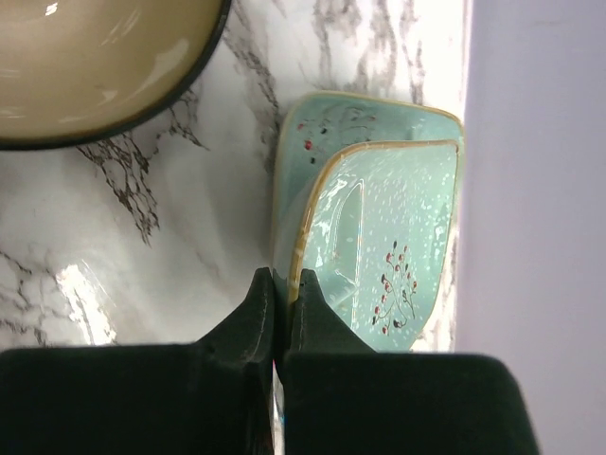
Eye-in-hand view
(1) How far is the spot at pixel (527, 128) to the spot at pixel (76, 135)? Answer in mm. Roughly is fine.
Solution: 386 mm
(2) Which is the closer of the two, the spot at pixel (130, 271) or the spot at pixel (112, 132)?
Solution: The spot at pixel (112, 132)
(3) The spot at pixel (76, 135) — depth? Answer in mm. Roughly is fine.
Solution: 102 mm
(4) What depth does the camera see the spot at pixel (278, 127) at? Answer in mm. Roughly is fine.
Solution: 227 mm
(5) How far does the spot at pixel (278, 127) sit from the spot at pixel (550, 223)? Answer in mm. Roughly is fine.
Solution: 307 mm
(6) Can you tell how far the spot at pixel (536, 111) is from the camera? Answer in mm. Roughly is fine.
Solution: 347 mm
